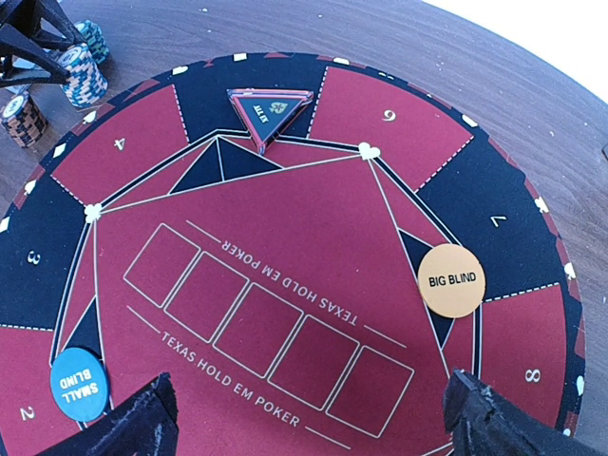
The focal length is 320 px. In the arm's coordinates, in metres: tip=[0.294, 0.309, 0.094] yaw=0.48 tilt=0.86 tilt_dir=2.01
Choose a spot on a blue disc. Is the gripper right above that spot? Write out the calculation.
Blue disc: pixel (79, 379)
Going straight down, the gripper lands at: (309, 385)
Gap right in the image ≈ -0.144 m
Gap up in the image ≈ -0.011 m
Image right, in the arm's axes = (cos(yaw), sin(yaw)) = (cos(0.48), sin(0.48)) = (0.887, 0.462)
Image up, in the arm's axes = (-sin(yaw), cos(yaw)) = (-0.462, 0.887)
Move = gap right × image right + gap up × image up = -0.144 × (0.887, 0.462) + (-0.011) × (-0.462, 0.887) = (-0.123, -0.076) m
Goal = tip + move = (0.294, 0.309) + (-0.123, -0.076) = (0.171, 0.233) m
Distance to move = √((-0.123)² + (-0.076)²) = 0.145 m
Lined up (within 0.02 m)? 0.145 ≥ 0.02, so no
